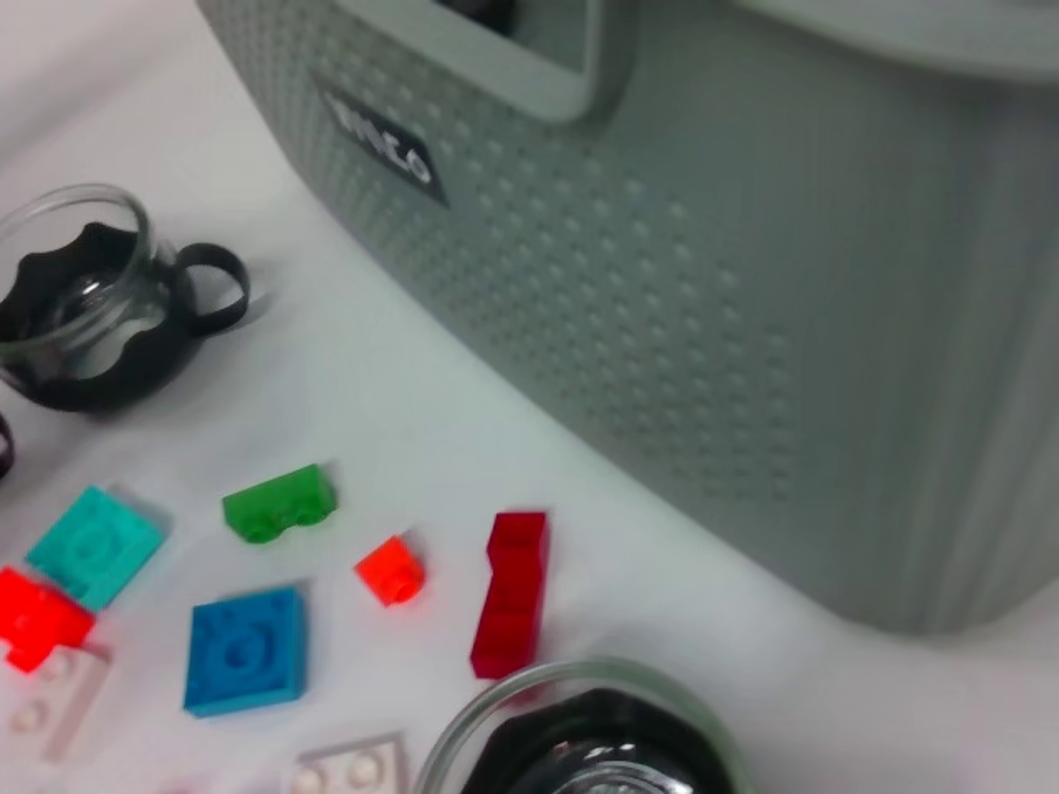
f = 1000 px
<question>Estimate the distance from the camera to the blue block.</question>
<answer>About 292 millimetres.</answer>
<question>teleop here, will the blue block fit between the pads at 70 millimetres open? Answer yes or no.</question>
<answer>Yes.</answer>
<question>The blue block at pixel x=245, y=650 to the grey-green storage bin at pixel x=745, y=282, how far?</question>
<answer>About 192 millimetres.</answer>
